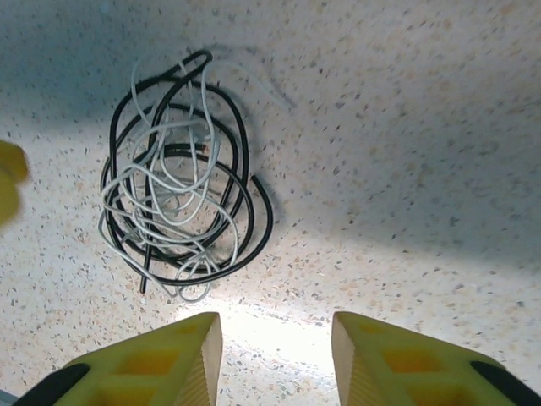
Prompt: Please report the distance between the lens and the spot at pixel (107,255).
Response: The camera is 0.216 metres from the spot at pixel (107,255).

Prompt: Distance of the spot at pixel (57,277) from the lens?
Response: I'd say 0.229 metres.

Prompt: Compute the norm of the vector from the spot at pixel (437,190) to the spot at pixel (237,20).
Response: Looks like 0.143 metres.

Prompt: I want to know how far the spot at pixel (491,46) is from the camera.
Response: 0.152 metres.

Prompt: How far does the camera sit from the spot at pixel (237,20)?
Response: Around 0.188 metres.

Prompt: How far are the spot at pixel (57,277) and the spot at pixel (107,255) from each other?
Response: approx 0.048 metres

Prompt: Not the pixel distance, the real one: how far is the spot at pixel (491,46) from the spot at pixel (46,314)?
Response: They're about 0.312 metres apart.

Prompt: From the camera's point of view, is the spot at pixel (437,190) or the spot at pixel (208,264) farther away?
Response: The spot at pixel (208,264) is deeper.

